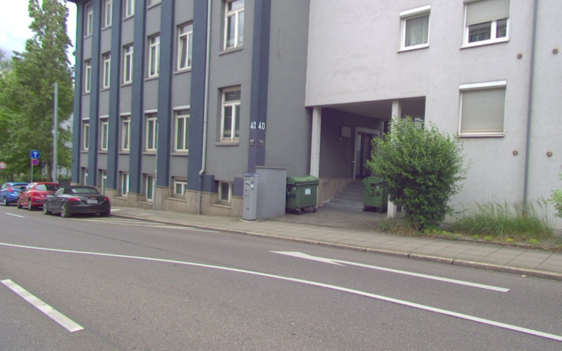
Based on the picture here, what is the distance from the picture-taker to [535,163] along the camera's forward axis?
1056 centimetres

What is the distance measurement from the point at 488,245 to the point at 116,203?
20.6 meters

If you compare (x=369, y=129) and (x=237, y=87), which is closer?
(x=237, y=87)

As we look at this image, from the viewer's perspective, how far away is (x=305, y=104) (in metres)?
16.9

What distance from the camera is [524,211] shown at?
9.30m

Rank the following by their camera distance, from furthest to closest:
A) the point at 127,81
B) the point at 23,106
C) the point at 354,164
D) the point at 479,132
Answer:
the point at 23,106 > the point at 127,81 > the point at 354,164 > the point at 479,132

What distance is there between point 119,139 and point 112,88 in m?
2.99

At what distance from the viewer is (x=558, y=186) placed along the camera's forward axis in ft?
33.3

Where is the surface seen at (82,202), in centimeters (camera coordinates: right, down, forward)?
(-835, 113, 1779)

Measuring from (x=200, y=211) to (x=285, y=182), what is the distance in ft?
14.5

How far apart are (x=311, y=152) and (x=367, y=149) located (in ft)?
16.8

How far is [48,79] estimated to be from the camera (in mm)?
38035

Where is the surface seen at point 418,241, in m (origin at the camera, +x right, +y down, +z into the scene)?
(3.42, 1.58, 9.69)

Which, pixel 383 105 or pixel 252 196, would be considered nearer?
pixel 252 196

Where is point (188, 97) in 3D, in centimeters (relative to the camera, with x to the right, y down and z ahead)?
(-421, -349, 1878)

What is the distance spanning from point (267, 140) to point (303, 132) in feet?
6.72

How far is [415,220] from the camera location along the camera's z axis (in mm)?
10676

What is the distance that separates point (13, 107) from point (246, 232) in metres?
44.9

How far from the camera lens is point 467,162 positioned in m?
12.0

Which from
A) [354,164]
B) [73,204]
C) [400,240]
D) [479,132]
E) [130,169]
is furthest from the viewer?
[130,169]

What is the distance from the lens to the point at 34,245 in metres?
9.67

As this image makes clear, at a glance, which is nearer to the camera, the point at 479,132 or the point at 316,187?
the point at 479,132

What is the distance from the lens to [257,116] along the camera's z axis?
1510cm
